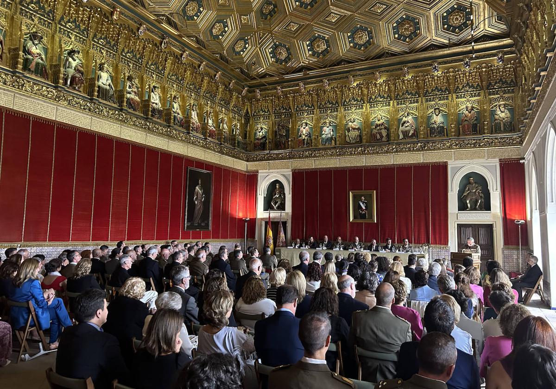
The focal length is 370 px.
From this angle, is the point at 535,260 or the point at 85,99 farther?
the point at 85,99

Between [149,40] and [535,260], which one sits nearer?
[535,260]

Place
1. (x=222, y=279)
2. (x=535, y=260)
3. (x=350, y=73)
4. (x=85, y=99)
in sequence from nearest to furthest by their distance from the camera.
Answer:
(x=222, y=279)
(x=535, y=260)
(x=85, y=99)
(x=350, y=73)

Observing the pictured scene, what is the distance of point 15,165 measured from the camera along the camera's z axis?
9.95 meters

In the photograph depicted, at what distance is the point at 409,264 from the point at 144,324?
5.87 m

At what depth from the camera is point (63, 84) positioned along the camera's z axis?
11133mm

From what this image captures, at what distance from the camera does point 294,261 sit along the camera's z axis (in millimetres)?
16375

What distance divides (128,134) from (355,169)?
10631 millimetres

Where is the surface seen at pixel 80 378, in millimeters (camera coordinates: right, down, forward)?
(-1428, 1334, 2650)

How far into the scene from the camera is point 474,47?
15.1 m

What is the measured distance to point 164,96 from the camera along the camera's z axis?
50.2ft

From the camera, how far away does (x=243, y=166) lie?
2055cm

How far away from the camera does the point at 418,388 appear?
7.16 ft

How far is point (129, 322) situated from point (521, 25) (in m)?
13.2

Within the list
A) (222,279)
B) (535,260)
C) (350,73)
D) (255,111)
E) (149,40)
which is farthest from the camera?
(255,111)

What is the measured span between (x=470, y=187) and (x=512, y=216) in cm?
198

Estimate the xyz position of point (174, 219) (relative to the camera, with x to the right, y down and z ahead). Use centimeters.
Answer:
(-430, 103, 1527)

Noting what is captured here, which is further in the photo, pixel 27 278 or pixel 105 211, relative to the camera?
pixel 105 211

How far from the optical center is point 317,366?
7.40 ft

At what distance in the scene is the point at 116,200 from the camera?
12.7 m

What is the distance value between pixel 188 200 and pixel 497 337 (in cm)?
1422

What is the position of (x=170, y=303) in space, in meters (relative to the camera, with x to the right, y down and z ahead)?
(-1.04, 1.05, 3.54)

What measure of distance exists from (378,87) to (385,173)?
4.30m
